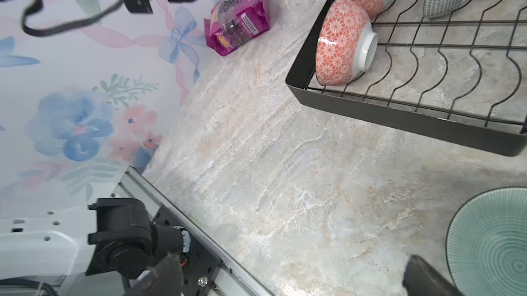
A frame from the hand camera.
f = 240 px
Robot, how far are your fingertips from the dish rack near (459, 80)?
13.2 in
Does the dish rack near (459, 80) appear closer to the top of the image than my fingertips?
yes
